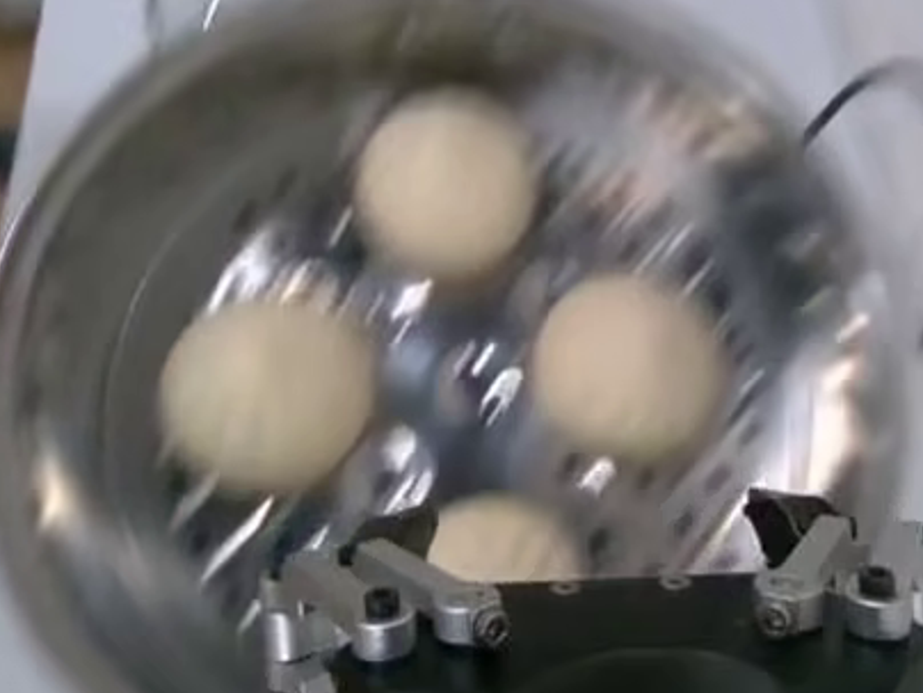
Q1. Estimate the real-world distance between the steamer basket at pixel (69, 293) and the baozi at pixel (444, 179). Report lengths in mm. Leave out the unit.
A1. 141

Q2. the baozi, width
Report lengths in mm. Leave out the unit.
A2. 75

Q3. Compute the depth of the baozi in camera coordinates. Report lengths in mm. Leave out the unit.
A3. 298

